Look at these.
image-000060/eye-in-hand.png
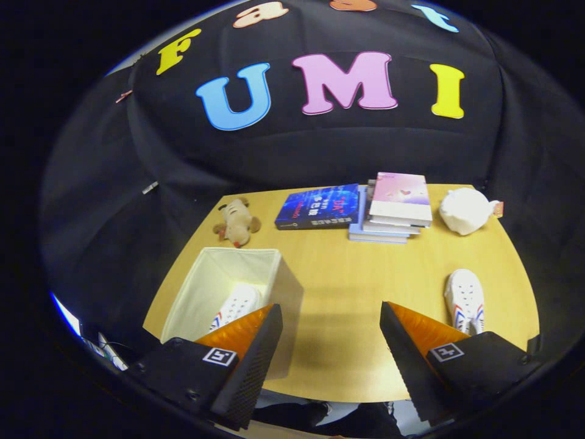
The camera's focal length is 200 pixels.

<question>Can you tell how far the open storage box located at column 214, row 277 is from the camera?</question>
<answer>43.9 cm.</answer>
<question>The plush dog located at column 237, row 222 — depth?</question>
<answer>66.4 cm.</answer>
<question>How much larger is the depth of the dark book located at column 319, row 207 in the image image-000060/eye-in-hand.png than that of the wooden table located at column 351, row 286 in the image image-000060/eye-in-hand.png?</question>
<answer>18.9 cm.</answer>
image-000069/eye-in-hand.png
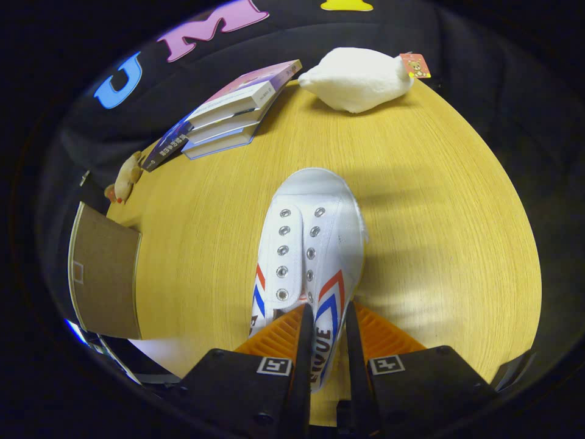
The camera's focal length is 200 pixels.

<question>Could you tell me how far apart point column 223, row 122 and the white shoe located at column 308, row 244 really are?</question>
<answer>28.9 cm.</answer>
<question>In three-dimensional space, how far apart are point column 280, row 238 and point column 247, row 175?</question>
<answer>16.5 cm.</answer>
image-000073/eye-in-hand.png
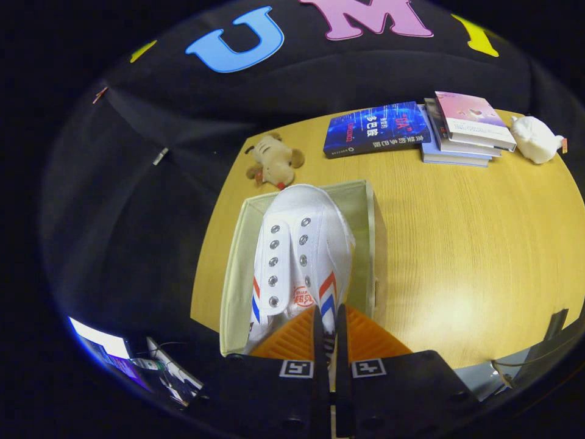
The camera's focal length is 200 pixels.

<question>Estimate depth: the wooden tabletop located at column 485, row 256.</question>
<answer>21.8 cm.</answer>
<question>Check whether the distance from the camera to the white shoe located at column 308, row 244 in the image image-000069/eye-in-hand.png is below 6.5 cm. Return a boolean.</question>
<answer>False</answer>
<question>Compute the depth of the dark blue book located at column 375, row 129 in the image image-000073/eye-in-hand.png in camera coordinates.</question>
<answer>40.4 cm.</answer>
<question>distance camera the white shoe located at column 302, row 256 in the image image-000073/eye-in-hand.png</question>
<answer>15.3 cm.</answer>
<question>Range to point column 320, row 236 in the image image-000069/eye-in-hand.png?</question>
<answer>14.5 cm.</answer>
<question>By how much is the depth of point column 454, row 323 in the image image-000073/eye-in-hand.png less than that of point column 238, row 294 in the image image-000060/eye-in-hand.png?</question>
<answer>25.4 cm.</answer>
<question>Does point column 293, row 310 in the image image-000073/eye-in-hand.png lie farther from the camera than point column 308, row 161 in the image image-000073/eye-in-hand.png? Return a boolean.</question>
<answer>False</answer>
